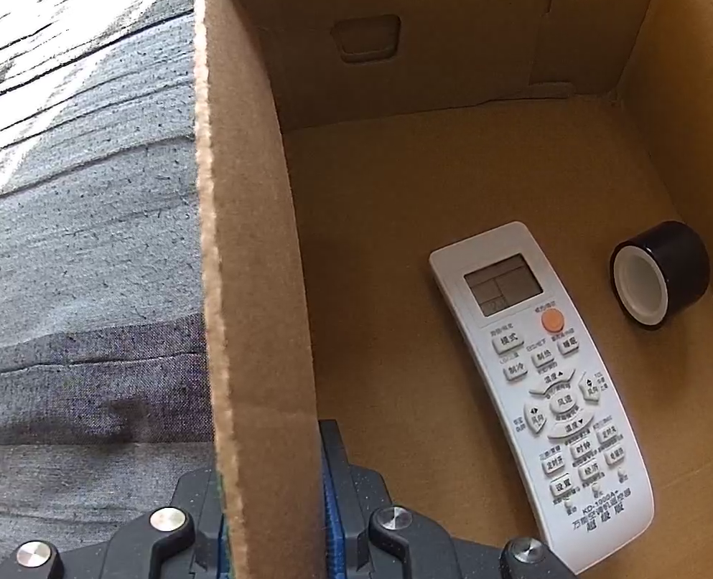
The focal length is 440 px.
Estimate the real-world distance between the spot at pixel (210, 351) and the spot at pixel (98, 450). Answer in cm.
13.7 cm
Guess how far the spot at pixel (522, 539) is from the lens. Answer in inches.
2.8 in
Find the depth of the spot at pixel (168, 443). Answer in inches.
6.1 in
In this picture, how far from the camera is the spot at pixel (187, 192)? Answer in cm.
20.3 cm
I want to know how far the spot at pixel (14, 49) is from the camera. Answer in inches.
11.3 in
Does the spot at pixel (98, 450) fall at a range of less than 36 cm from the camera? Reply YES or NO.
YES
